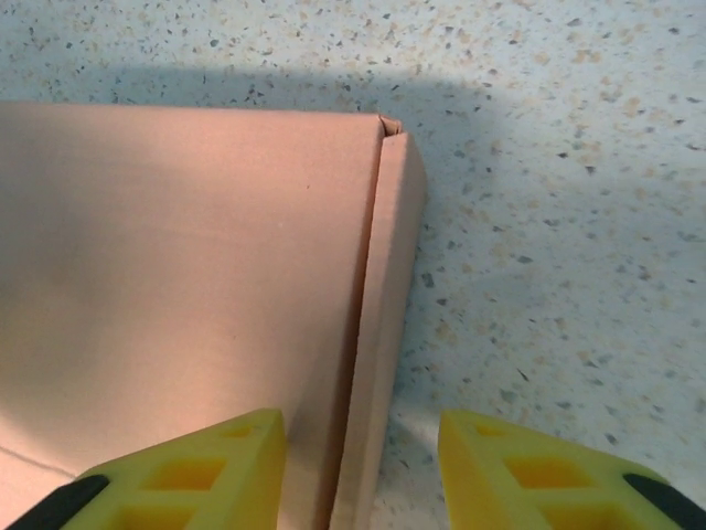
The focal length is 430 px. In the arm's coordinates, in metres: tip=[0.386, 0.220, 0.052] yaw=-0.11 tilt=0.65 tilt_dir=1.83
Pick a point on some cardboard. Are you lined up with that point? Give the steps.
Cardboard: pixel (206, 262)
Spot straight below the gripper: (362, 428)
Gap right in the picture ≈ -0.038 m
Gap up in the picture ≈ 0.038 m
Picture right, in the arm's axes = (cos(yaw), sin(yaw)) = (cos(-0.11), sin(-0.11)) = (0.994, -0.110)
Picture up, in the arm's axes = (-sin(yaw), cos(yaw)) = (0.110, 0.994)
Move = gap right × picture right + gap up × picture up = -0.038 × (0.994, -0.110) + 0.038 × (0.110, 0.994) = (-0.034, 0.042) m
New position = tip + move = (0.386, 0.220) + (-0.034, 0.042) = (0.352, 0.262) m
Length of the move = √((-0.034)² + 0.042²) = 0.054 m
Lined up (within 0.02 m)? 0.054 ≥ 0.02, so no
